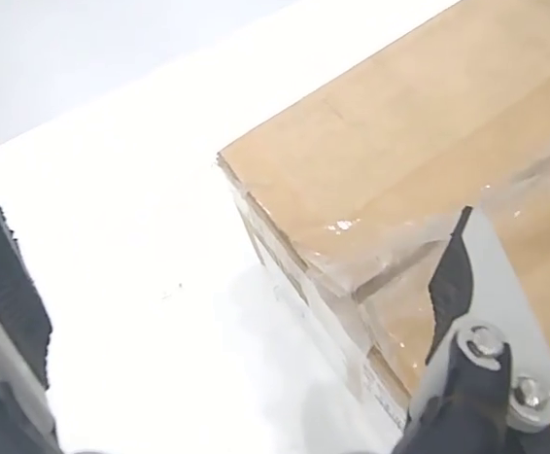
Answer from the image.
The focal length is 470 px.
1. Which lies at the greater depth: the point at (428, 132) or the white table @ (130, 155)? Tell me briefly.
Farther: the white table @ (130, 155)
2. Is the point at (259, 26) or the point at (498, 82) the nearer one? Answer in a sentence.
That's the point at (498, 82).
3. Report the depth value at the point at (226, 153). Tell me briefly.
27.4 cm, roughly.
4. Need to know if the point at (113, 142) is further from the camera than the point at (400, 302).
yes
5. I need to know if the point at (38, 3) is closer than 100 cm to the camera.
no
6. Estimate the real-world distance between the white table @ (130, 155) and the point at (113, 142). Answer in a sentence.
I'd say 3.1 cm.
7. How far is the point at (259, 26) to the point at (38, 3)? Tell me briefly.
~162.9 cm
